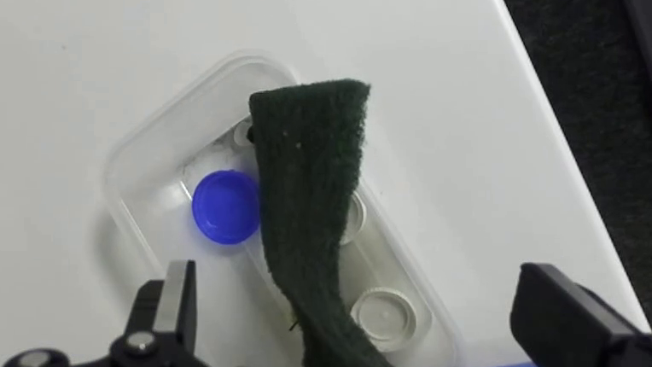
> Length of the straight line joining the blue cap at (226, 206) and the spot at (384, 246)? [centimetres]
It's about 8.6 cm.
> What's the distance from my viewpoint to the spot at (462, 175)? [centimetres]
I'd estimate 30.9 cm.
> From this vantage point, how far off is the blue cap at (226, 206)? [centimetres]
The depth is 33.3 cm.
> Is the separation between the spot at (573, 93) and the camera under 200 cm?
yes
